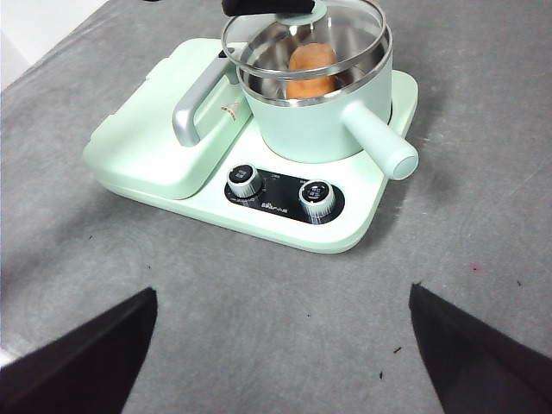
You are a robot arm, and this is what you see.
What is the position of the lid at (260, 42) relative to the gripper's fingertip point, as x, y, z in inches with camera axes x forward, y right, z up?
(10.3, -0.9, 7.5)
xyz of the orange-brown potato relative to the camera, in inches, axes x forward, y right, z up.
(14.9, 1.2, 5.7)
